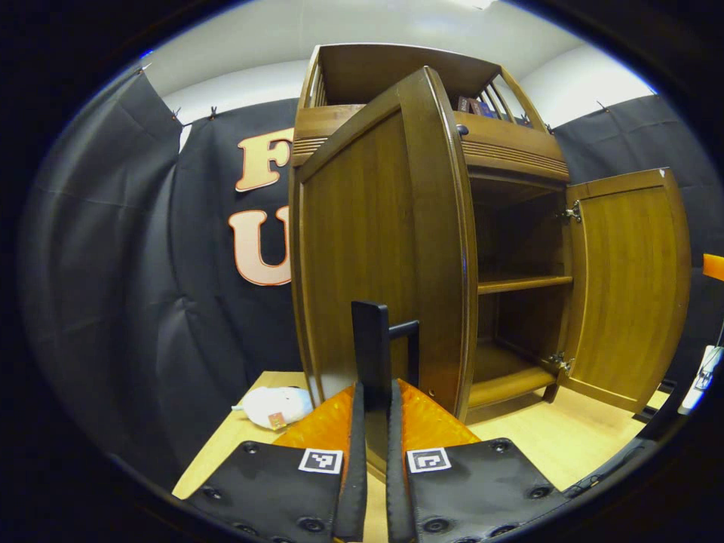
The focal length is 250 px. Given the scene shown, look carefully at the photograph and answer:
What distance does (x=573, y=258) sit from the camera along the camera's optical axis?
360mm

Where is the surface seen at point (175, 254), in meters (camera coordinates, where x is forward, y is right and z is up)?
(0.735, -0.732, 0.078)

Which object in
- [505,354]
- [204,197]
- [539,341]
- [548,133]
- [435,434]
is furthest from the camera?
[204,197]

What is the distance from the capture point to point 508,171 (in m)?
0.351

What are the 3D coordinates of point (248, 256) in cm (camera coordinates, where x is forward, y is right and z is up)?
(86.8, -44.4, 6.6)

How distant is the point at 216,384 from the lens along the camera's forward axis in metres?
0.779

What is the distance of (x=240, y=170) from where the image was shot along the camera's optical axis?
2.766ft

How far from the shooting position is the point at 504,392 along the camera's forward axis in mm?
406

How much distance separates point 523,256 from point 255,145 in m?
1.113

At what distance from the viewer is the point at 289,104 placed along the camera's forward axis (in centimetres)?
86.5

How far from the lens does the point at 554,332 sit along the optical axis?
0.426 metres

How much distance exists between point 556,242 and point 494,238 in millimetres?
276

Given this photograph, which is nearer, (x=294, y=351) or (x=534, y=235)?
(x=534, y=235)

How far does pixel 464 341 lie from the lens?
12.2 cm

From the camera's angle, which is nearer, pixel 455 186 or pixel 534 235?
pixel 455 186

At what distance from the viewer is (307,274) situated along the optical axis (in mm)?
349

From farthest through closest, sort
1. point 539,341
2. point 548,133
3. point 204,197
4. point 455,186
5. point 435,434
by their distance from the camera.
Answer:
point 204,197 → point 539,341 → point 548,133 → point 455,186 → point 435,434

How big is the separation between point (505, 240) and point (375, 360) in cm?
69.4

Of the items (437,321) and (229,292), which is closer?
(437,321)

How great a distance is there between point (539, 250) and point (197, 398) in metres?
1.282

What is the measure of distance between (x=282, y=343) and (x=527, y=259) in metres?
0.956

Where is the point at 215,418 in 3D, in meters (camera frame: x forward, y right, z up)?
(0.694, -0.634, -0.695)

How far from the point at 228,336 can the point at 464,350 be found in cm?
104.1
